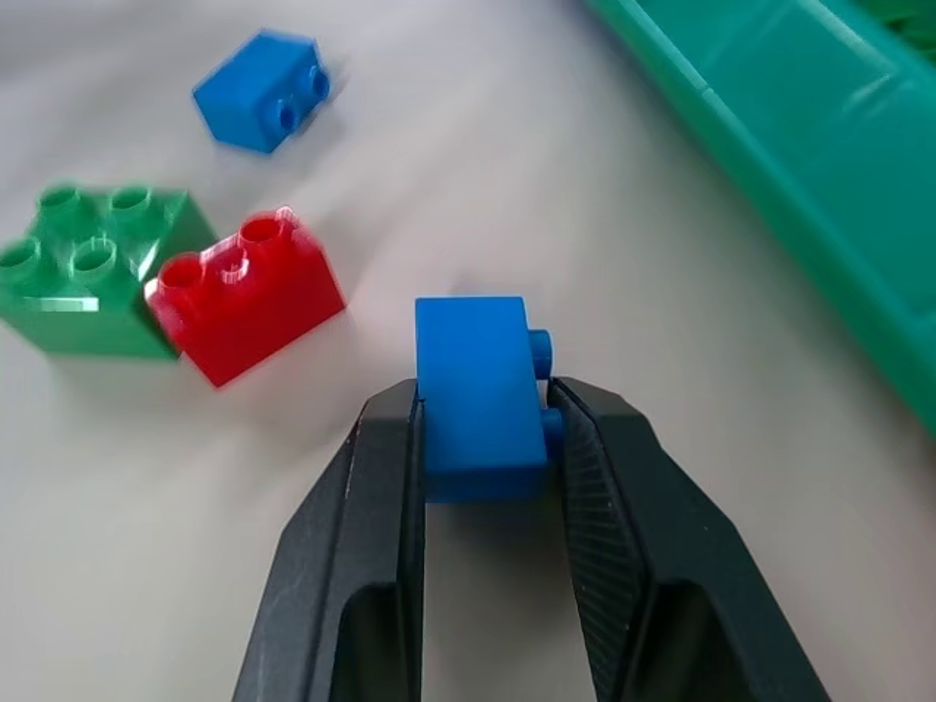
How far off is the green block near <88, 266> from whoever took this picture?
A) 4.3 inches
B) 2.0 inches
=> A
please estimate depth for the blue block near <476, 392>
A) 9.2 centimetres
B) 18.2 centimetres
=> A
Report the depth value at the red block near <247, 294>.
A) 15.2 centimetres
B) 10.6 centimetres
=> B
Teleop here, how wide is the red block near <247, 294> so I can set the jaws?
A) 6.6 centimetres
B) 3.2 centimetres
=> B
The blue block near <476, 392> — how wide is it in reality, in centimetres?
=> 1.8 centimetres
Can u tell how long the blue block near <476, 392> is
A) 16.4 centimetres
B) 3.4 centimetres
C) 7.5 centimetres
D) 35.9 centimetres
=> B
